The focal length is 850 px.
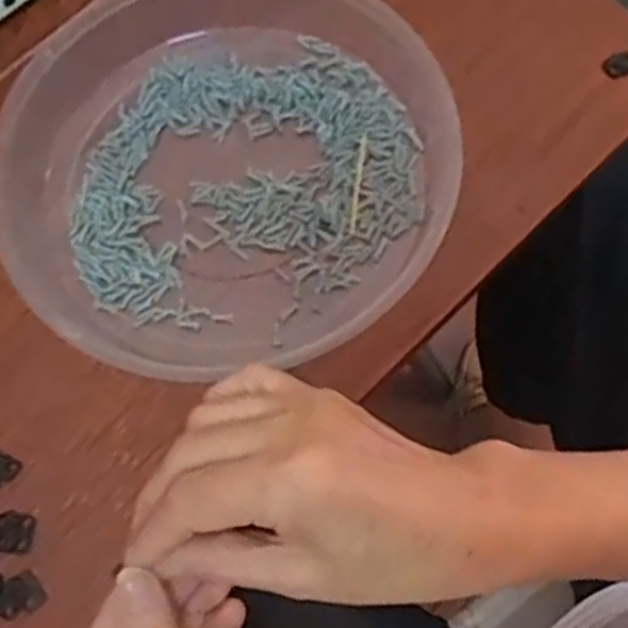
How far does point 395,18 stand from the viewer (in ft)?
1.50

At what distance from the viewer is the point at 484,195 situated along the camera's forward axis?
45.6 cm

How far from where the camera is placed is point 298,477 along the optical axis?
10.30 inches

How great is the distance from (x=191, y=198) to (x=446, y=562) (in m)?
0.26

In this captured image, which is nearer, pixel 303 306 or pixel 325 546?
pixel 325 546

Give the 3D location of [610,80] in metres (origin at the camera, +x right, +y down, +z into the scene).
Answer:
(0.164, -0.129, 0.466)

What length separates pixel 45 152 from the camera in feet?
1.54

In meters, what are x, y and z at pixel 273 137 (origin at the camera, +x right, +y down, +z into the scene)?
(-0.022, -0.096, 0.472)

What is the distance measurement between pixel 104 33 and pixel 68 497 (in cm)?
25.4

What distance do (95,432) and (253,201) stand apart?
14.5 centimetres

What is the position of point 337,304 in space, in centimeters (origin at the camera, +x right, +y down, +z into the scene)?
(1.2, -0.4, 43.1)

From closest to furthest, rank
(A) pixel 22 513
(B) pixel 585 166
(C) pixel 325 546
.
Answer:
(C) pixel 325 546
(A) pixel 22 513
(B) pixel 585 166

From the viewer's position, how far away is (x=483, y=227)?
0.45 metres

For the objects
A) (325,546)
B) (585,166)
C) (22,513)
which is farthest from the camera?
(585,166)

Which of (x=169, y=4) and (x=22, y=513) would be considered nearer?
(x=22, y=513)

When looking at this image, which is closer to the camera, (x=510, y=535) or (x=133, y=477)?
(x=510, y=535)

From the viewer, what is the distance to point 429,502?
283 mm

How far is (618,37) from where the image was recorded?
47.2 cm

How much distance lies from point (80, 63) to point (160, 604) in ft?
1.02

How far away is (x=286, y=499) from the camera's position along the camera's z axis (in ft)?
0.86

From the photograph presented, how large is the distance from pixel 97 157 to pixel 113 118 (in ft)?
0.08

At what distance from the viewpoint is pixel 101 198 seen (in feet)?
1.54
